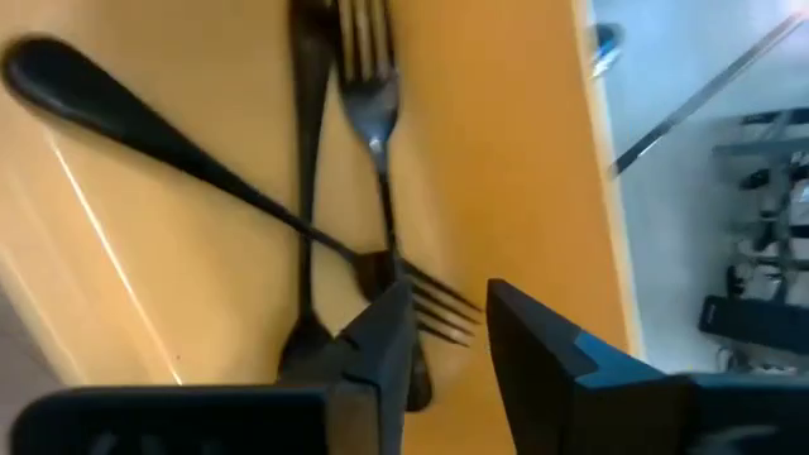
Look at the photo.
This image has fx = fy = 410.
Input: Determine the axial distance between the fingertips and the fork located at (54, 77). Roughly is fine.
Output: 13 millimetres
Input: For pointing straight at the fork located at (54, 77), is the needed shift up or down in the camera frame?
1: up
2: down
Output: 1
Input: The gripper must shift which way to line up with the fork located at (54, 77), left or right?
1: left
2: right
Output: 1
